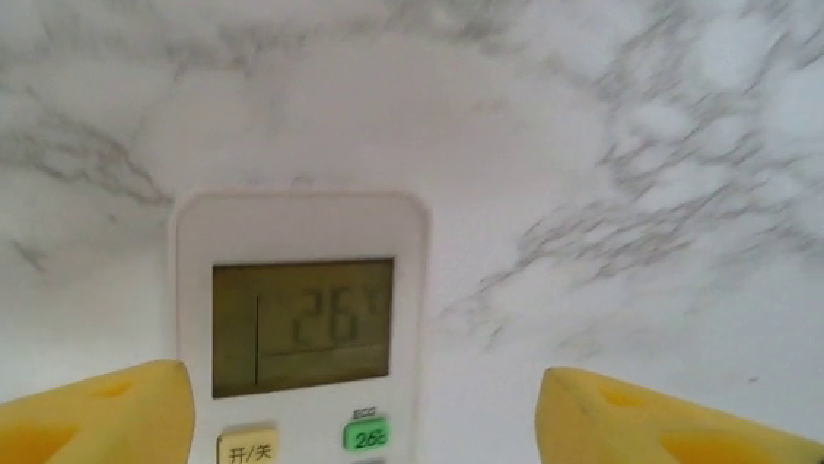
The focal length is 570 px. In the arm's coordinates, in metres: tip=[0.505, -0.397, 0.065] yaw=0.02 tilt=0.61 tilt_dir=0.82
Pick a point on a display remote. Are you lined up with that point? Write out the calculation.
Display remote: pixel (302, 366)
Going straight down, the gripper lands at: (316, 351)
Gap right in the picture ≈ -0.003 m
Gap up in the picture ≈ -0.004 m
Picture right, in the arm's axes = (cos(yaw), sin(yaw)) = (cos(0.02), sin(0.02)) = (1.000, 0.020)
Picture up, in the arm's axes = (-sin(yaw), cos(yaw)) = (-0.020, 1.000)
Move = gap right * picture right + gap up * picture up = -0.003 * (1.000, 0.020) + (-0.004) * (-0.020, 1.000) = (-0.003, -0.004) m
New position = tip + move = (0.505, -0.397) + (-0.003, -0.004) = (0.502, -0.401) m
Length of the move = sqrt((-0.003)^2 + (-0.004)^2) = 0.005 m
Lined up (within 0.02 m)? 0.005 < 0.02, so yes
